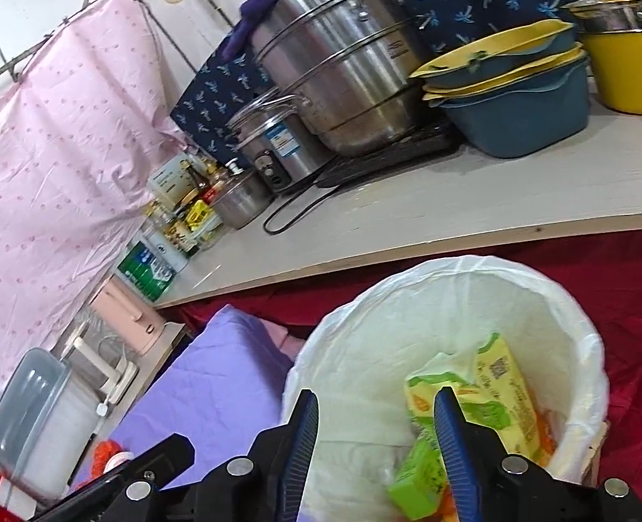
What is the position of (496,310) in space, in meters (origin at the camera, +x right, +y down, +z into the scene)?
(0.161, 0.043, 0.293)

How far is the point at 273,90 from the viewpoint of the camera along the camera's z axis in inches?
30.85

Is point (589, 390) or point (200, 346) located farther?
point (200, 346)

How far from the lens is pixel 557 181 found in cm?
29.2

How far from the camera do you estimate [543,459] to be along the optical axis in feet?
0.842

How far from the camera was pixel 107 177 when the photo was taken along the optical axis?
112.7cm

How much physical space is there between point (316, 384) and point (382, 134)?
418mm

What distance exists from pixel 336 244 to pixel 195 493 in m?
0.417

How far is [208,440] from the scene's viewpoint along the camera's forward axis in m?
0.383

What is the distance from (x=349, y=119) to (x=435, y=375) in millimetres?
429

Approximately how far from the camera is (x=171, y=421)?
0.479 m

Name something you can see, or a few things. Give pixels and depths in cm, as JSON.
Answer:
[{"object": "bin", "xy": [572, 317], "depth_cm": 18.6}]

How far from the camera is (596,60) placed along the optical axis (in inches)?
11.61

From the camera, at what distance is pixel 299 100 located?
21.60 inches

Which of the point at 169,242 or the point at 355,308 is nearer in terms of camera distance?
the point at 355,308

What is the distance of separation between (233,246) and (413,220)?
0.579 meters

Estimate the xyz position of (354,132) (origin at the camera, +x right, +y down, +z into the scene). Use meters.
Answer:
(0.051, -0.217, 0.565)

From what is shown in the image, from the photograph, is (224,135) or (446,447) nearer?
(446,447)
